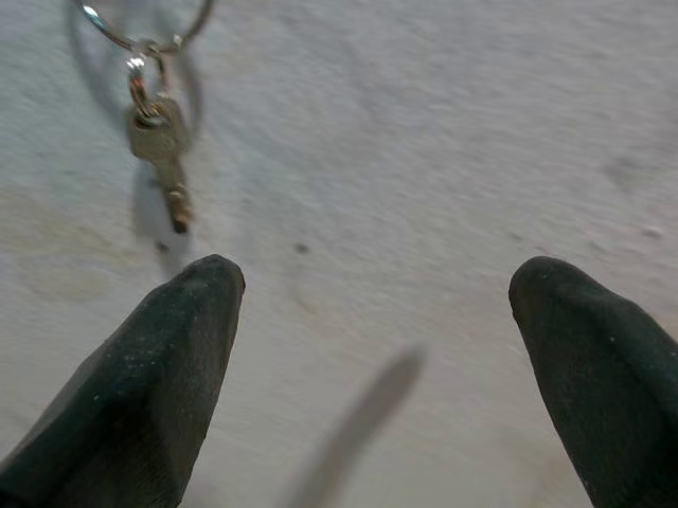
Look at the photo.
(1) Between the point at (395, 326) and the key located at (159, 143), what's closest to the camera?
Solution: the key located at (159, 143)
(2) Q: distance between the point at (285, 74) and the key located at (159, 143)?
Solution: about 1.6 inches
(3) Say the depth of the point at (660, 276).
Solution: about 4.4 inches
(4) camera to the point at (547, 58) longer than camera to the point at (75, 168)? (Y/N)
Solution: N
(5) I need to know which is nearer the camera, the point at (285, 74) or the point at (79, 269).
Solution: the point at (285, 74)
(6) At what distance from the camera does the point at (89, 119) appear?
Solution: about 4.5 inches
